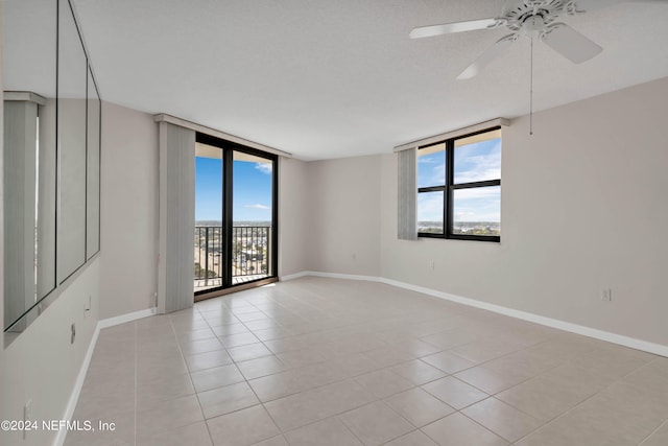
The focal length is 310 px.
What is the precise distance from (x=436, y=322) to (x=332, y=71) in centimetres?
295

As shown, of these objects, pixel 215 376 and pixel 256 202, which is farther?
pixel 256 202

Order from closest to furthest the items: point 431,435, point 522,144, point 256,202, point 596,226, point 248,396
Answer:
point 431,435 → point 248,396 → point 596,226 → point 522,144 → point 256,202

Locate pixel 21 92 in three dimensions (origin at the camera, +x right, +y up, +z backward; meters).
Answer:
(-1.13, 0.47, -1.12)

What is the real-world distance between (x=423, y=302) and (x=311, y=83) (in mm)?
3347

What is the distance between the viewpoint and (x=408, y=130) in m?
4.48

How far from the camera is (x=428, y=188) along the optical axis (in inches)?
205

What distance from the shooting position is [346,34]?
7.07 feet

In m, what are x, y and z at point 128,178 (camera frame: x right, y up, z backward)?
(-2.34, 0.51, -3.57)

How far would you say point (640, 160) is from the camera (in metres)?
2.99

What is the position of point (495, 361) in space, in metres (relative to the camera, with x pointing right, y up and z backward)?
(1.38, -1.19, -2.67)

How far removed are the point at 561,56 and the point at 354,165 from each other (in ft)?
13.4

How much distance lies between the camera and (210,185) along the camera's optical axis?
16.1ft

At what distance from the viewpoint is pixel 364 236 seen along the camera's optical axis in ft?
20.3

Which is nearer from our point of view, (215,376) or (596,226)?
(215,376)

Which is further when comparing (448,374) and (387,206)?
(387,206)

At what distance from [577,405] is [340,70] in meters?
2.99

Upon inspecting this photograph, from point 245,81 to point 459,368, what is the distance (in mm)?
3120

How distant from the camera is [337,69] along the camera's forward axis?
2.63 metres

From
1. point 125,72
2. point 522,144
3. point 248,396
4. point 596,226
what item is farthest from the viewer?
point 522,144

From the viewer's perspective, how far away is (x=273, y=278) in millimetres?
5957

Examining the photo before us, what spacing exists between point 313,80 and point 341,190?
11.9 feet

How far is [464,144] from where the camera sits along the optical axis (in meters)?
4.69
